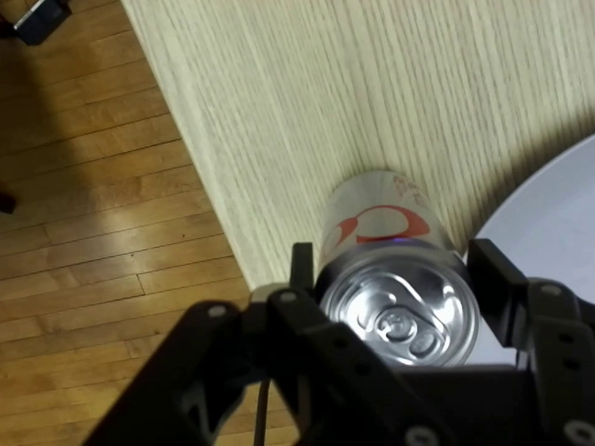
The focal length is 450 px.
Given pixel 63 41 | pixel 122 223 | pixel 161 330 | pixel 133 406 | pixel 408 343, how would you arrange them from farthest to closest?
pixel 161 330 → pixel 122 223 → pixel 63 41 → pixel 408 343 → pixel 133 406

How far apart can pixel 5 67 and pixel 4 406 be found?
0.993 meters

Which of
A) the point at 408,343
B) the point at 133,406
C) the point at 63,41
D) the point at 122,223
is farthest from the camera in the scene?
the point at 122,223

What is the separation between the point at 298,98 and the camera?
225 millimetres

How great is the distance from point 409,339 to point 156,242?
1.072 metres

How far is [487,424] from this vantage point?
8.3cm

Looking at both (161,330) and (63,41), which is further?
(161,330)

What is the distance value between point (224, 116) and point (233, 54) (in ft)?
0.098

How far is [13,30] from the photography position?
94.8 centimetres

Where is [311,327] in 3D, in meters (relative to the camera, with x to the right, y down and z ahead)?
(0.003, 0.024, 0.104)

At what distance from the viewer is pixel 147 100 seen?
1022 mm

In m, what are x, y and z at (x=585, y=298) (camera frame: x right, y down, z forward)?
(0.158, 0.041, 0.246)

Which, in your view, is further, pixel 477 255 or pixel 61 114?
pixel 61 114

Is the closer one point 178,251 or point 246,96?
point 246,96

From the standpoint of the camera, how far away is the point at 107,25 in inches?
38.28

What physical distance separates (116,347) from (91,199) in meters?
0.427

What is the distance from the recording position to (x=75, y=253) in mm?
1180

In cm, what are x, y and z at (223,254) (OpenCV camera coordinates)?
(-18.4, 8.0, 113.8)

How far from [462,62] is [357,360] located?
0.171 m

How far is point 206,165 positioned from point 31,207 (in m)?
1.097

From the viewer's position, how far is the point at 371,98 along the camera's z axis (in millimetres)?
221

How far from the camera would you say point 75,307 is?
4.063 ft

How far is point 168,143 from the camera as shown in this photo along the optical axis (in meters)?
1.052
